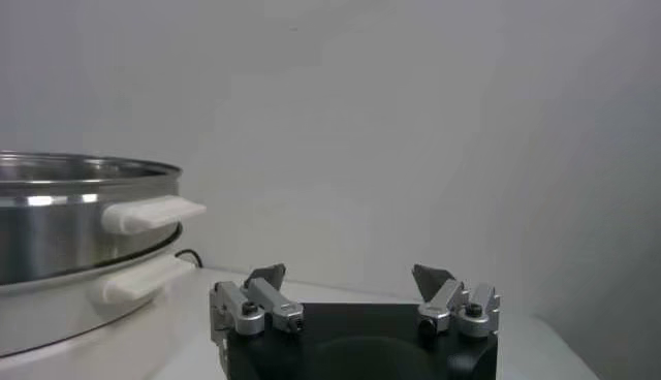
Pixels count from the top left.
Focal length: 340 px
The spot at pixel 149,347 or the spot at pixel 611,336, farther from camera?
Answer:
The spot at pixel 611,336.
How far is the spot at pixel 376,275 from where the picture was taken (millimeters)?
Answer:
About 623 mm.
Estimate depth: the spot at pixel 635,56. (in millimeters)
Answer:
About 508 mm.
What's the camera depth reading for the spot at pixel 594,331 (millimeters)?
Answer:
About 574 mm.
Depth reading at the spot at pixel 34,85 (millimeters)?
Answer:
About 716 mm.
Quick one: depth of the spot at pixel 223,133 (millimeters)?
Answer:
About 643 mm.
